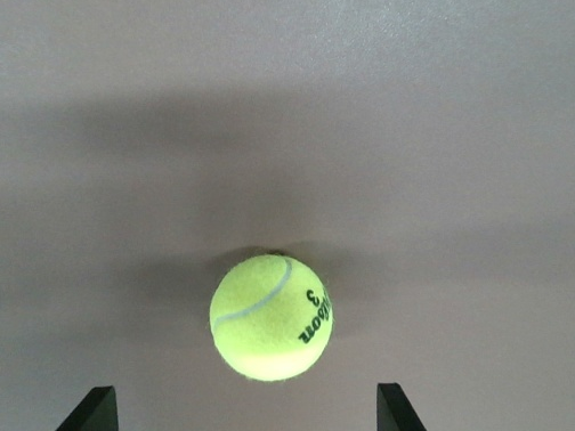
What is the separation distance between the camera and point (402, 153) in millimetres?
246

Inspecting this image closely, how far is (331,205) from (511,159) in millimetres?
102

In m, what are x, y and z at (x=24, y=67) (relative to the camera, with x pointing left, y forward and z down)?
(0.140, 0.233, -0.079)

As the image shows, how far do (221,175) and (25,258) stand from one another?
13.7 cm

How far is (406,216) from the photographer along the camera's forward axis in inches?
10.17

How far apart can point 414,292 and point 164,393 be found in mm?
185

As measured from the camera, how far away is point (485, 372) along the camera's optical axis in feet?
0.96

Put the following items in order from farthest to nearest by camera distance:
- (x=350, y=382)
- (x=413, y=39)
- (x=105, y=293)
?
1. (x=350, y=382)
2. (x=105, y=293)
3. (x=413, y=39)

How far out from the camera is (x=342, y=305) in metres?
0.28

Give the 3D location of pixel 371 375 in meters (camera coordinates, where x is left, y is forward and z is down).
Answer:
(-0.057, 0.296, 0.109)

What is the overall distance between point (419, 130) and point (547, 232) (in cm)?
10.0

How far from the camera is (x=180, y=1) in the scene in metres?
0.22

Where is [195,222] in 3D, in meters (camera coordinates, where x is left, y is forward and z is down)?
(0.055, 0.262, 0.005)

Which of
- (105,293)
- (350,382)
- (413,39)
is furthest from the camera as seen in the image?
(350,382)

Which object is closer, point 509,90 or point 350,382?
point 509,90

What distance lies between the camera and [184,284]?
275 millimetres

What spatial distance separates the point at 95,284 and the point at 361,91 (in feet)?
0.65

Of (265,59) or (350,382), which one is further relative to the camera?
(350,382)

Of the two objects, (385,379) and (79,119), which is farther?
(385,379)

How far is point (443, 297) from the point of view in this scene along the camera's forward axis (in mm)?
276

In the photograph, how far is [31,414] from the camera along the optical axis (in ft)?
1.02

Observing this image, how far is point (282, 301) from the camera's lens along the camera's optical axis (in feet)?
0.73

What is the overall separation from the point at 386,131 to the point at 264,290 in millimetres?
108
